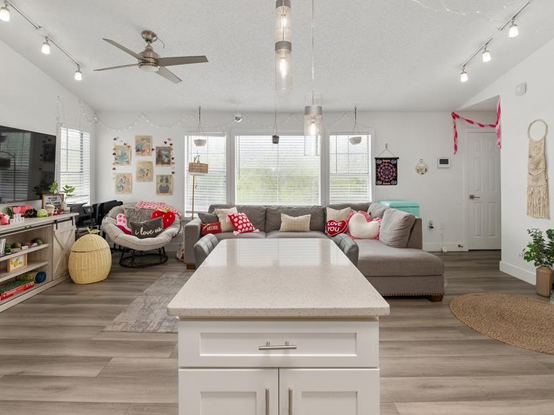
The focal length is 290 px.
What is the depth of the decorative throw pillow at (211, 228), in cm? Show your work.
Endpoints: (200, 229), (221, 227)
Physical span: about 29.5 cm
Apparent span = sqrt((221 - 200)^2 + (229 - 227)^2) = 21 px
Depth = focal length * physical span / apparent span = 290 * 29.5 / 21 = 407.4 cm
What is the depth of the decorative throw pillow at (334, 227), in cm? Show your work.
Endpoints: (324, 228), (347, 228)
Physical span: about 31.6 cm
Apparent span = 347 - 324 = 23 px
Depth = focal length * physical span / apparent span = 290 * 31.6 / 23 = 398.4 cm
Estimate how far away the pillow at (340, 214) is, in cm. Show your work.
Endpoints: (326, 212), (351, 212)
Physical span: about 37.8 cm
Apparent span = 351 - 326 = 25 px
Depth = focal length * physical span / apparent span = 290 * 37.8 / 25 = 438.5 cm
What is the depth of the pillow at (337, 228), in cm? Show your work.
Endpoints: (324, 228), (347, 228)
Physical span: about 31.4 cm
Apparent span = 347 - 324 = 23 px
Depth = focal length * physical span / apparent span = 290 * 31.4 / 23 = 395.9 cm
